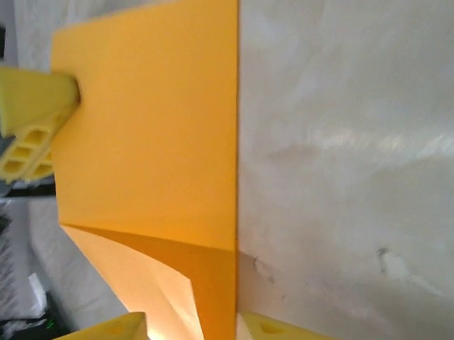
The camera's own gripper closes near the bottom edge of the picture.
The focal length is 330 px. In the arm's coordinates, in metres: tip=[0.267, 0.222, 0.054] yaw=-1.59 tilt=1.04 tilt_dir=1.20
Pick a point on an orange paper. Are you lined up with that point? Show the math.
Orange paper: pixel (144, 155)
Spot straight below the gripper: (297, 293)
Offset right in the image ≈ -0.068 m
Offset up in the image ≈ 0.049 m
Image right, in the arm's axes = (cos(yaw), sin(yaw)) = (cos(-1.59), sin(-1.59)) = (-0.019, -1.000)
Image up, in the arm's axes = (-sin(yaw), cos(yaw)) = (1.000, -0.019)
Move = offset right × image right + offset up × image up = -0.068 × (-0.019, -1.000) + 0.049 × (1.000, -0.019) = (0.050, 0.067) m
Target = tip + move = (0.267, 0.222) + (0.050, 0.067) = (0.317, 0.289) m
Length of the move = √(0.050² + 0.067²) = 0.084 m
Lined up (within 0.02 m)? 0.084 ≥ 0.02, so no
